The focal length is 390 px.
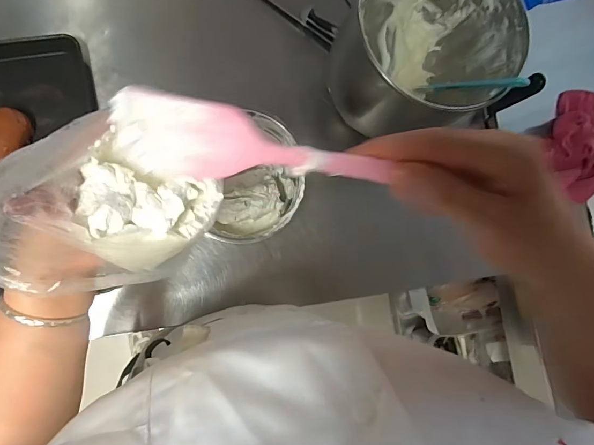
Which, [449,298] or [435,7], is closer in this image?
[435,7]

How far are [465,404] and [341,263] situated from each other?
414 millimetres

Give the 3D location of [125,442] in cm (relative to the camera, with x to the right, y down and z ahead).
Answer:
(-9.4, 12.0, 19.9)

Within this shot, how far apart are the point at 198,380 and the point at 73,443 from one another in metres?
0.075

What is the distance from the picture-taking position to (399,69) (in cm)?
69.7

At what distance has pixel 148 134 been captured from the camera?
6.56 inches

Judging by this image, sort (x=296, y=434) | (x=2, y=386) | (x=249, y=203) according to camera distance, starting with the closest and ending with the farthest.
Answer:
(x=296, y=434)
(x=2, y=386)
(x=249, y=203)

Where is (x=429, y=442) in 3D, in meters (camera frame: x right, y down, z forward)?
(0.063, 0.109, 0.198)

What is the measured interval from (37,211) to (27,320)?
0.124 metres

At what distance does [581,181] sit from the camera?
2.529ft

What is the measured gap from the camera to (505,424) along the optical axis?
229mm

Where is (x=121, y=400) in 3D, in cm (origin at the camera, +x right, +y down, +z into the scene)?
(-10.9, 11.0, 22.5)

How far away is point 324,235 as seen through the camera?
0.654m

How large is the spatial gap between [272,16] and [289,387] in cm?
63.7

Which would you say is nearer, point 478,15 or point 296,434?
point 296,434

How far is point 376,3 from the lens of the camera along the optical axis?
60.6 centimetres

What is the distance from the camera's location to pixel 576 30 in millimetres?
1235

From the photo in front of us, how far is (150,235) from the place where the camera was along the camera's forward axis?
8.65 inches

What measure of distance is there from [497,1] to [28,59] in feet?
2.193

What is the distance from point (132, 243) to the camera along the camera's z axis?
0.716ft

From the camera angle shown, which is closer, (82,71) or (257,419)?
(257,419)

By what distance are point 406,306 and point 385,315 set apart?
0.255 ft

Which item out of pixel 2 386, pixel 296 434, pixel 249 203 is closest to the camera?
pixel 296 434
